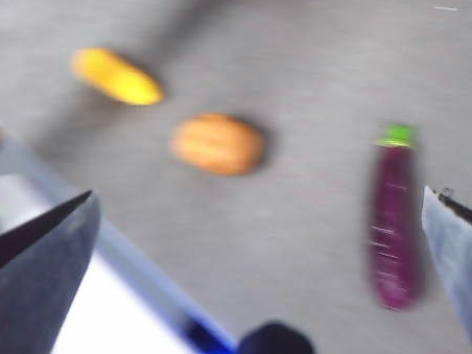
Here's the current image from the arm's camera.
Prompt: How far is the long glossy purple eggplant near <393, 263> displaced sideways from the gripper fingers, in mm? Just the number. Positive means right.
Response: +105

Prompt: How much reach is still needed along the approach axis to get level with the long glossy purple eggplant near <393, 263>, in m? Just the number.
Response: 0.207

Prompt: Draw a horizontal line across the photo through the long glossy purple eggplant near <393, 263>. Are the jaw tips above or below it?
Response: above

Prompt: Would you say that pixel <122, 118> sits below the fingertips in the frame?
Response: no

